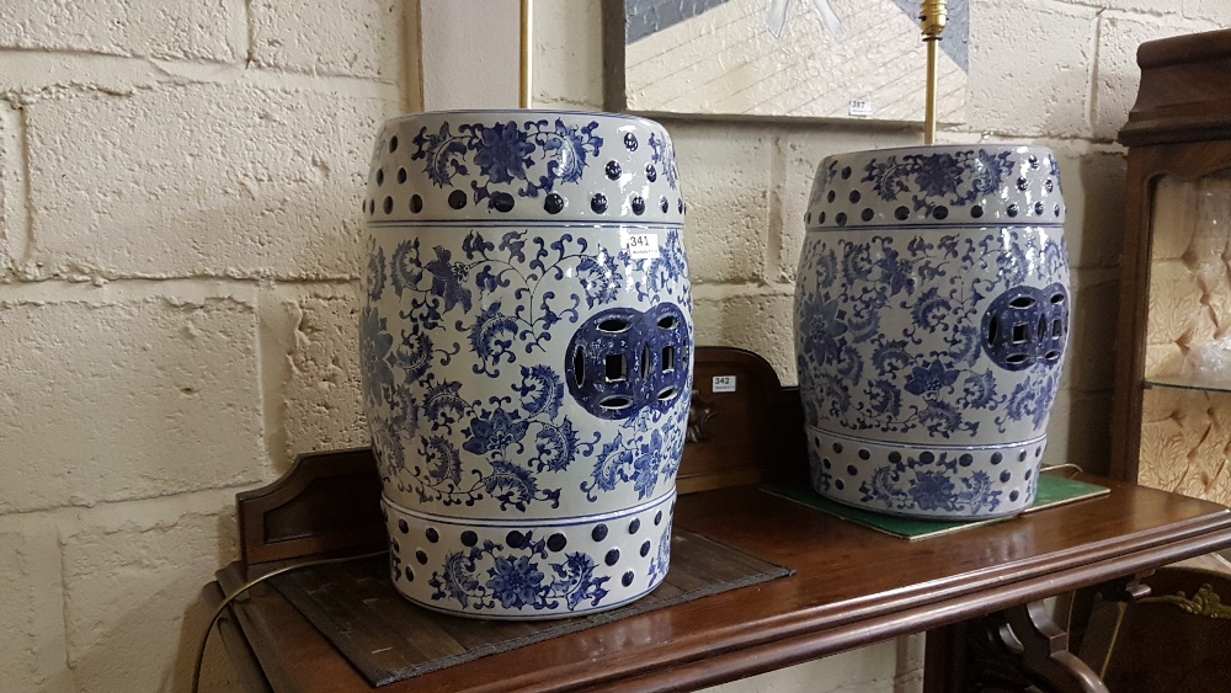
(1) real length of the porcelain garden stool body near 526,358?
Solution: 0.44 metres.
(2) Give your best guess for how wide the porcelain garden stool body near 526,358 is.
Solution: 0.28 metres.
(3) What's the biggest dimension of the green felt mat?
Solution: 0.40 metres.
(4) What's the depth of the green felt mat in this frame?
Solution: 1.43 metres.
